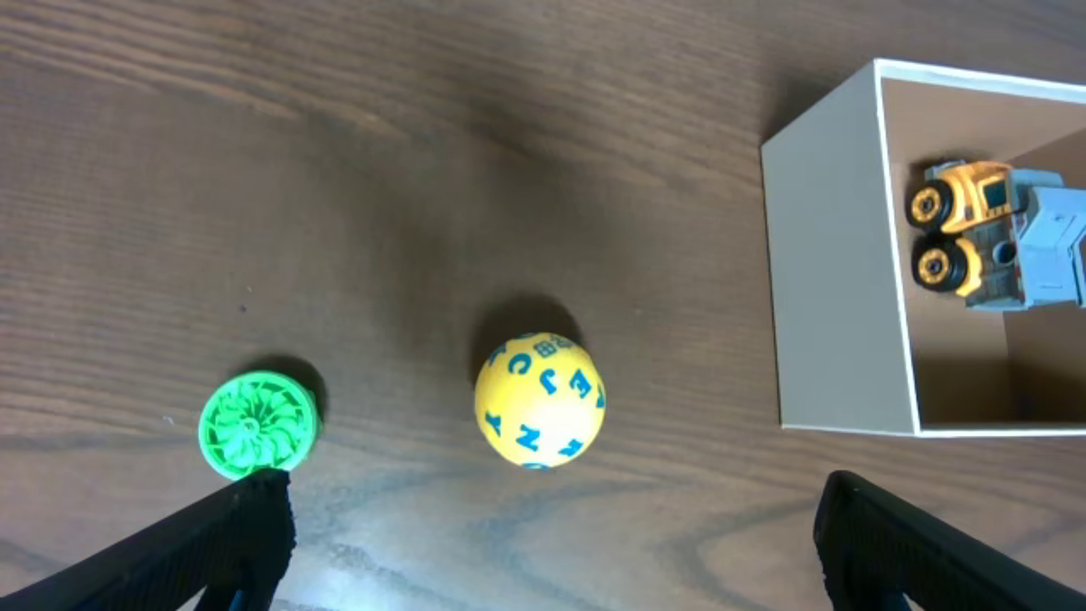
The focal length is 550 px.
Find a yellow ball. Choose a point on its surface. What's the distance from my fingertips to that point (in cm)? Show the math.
Where the fingertips would meet: at (541, 501), depth ≈ 9.5 cm
Yellow ball: at (540, 396), depth ≈ 25.0 cm
Ahead = object depth - fingertip depth = 25.0 - 9.5 = 15.5 cm
Right of the fingertips ≈ -0.2 cm
Down from the fingertips ≈ 0.7 cm
Total distance = √(ahead² + right² + down²) = √(15.5² + (-0.2)² + 0.7²) = 15.5 cm
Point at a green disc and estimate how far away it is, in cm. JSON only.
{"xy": [258, 418], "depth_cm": 25.8}
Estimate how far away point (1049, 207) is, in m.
0.308
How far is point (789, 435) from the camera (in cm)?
34.0
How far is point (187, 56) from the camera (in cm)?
30.6
